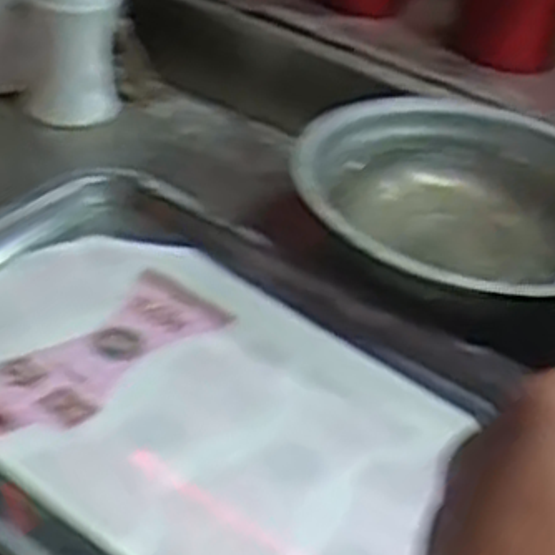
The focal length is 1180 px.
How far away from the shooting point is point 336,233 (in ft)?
2.091

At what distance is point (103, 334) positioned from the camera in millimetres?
610

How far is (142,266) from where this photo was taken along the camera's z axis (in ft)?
2.165

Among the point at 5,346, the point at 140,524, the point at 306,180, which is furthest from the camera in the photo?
the point at 306,180

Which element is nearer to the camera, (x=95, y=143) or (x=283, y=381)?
(x=283, y=381)

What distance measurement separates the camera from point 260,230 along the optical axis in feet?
2.208

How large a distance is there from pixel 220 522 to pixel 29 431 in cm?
9.9

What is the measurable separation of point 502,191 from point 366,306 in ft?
0.513

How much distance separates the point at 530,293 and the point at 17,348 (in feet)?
0.841

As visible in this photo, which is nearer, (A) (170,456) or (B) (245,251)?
(A) (170,456)

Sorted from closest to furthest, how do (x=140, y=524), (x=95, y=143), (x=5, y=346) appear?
(x=140, y=524) → (x=5, y=346) → (x=95, y=143)

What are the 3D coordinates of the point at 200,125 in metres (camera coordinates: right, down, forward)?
(-0.054, -0.107, 0.829)

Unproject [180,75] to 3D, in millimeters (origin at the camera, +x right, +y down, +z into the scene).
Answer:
(-84, -175, 1023)

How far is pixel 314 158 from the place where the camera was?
0.691m

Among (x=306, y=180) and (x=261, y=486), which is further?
(x=306, y=180)

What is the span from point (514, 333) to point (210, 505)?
0.175 metres

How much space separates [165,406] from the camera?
0.567 m

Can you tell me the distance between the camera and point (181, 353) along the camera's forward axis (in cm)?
60.5

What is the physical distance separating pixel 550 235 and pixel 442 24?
344 mm

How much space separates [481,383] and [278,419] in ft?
0.347

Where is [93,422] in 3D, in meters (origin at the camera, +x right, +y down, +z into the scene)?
(-0.086, 0.069, 0.551)

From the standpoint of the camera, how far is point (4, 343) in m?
0.595

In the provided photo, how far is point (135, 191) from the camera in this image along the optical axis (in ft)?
2.312
